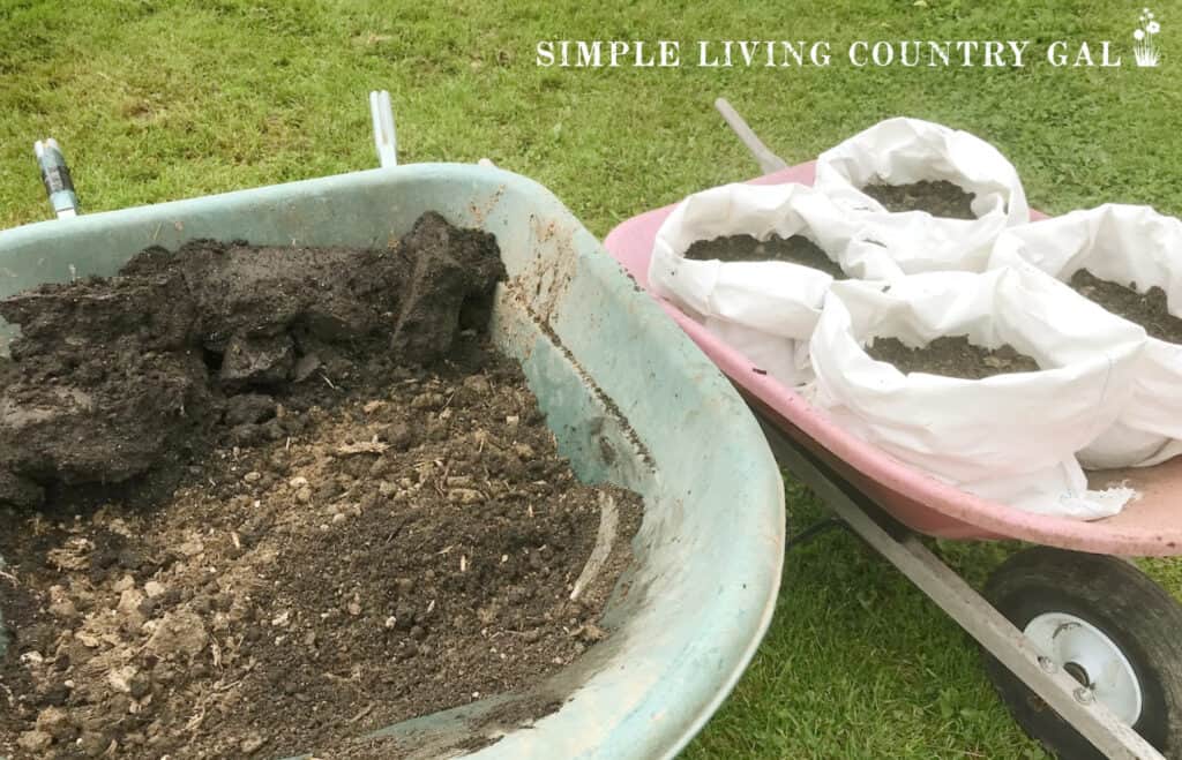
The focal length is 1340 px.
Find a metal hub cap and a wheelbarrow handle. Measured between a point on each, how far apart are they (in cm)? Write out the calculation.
Metal hub cap: at (1089, 661), depth ≈ 195.3 cm
Wheelbarrow handle: at (55, 178), depth ≈ 198.3 cm
Gap in the image plane ≈ 167.3 cm
Depth gap = 198.3 - 195.3 = 3.0 cm
Distance = √(gap in the image plane² + depth gap²) = √(167.3² + 3.0²) = 167.3 cm
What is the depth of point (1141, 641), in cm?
187.3
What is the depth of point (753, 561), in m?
1.482
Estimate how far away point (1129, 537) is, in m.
1.616
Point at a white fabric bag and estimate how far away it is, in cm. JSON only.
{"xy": [992, 409], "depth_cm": 166.3}
